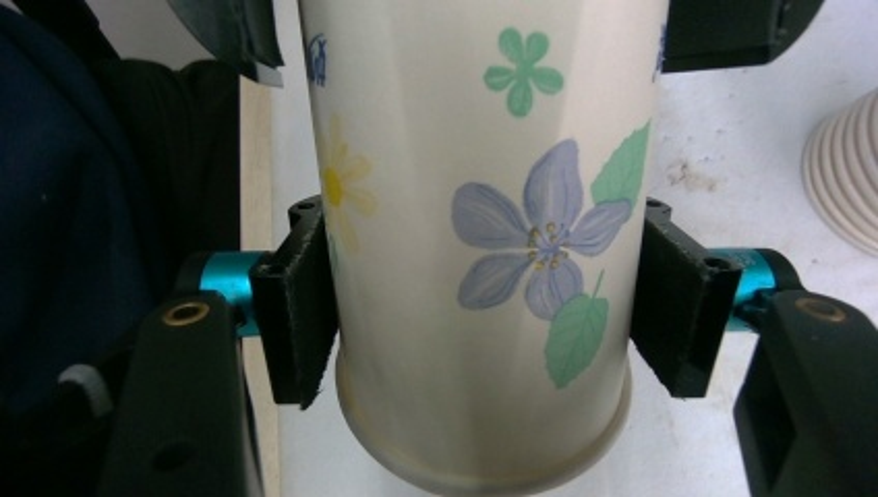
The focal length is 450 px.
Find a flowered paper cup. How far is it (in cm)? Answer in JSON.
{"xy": [483, 98], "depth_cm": 5.9}
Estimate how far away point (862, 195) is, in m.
0.17
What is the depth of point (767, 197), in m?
0.19
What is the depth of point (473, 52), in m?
0.06
